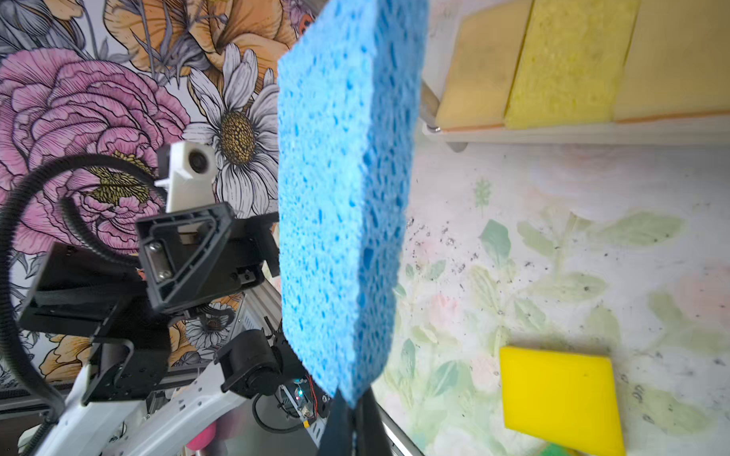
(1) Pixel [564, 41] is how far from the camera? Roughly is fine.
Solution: 24 cm
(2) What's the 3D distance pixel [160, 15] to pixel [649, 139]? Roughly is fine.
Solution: 66 cm
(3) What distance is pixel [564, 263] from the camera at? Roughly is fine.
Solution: 28 cm
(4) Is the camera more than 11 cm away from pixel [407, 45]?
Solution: no
